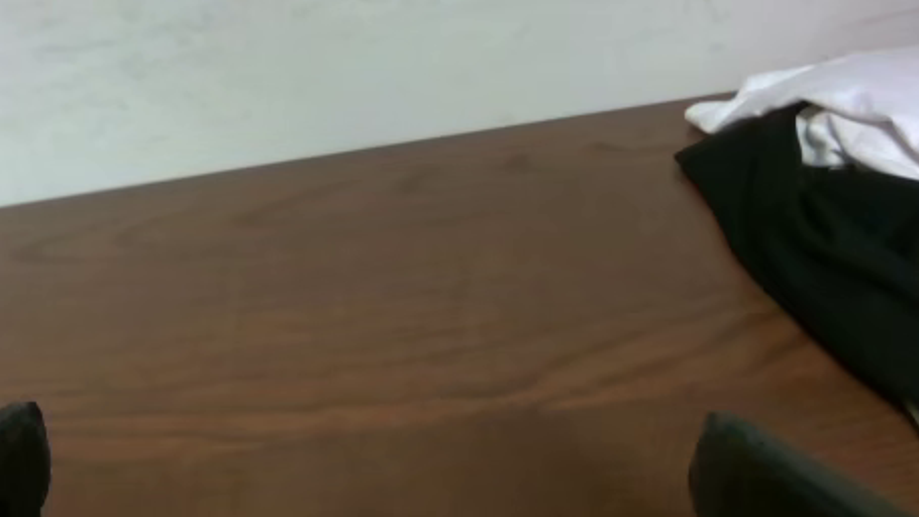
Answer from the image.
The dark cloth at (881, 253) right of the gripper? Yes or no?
Yes
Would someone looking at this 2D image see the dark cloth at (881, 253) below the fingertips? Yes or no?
No.
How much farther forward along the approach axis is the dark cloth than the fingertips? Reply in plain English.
Something like 0.198 m.
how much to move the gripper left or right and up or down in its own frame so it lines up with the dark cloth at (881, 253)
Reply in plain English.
Go 0.236 m to the right and 0.068 m down.
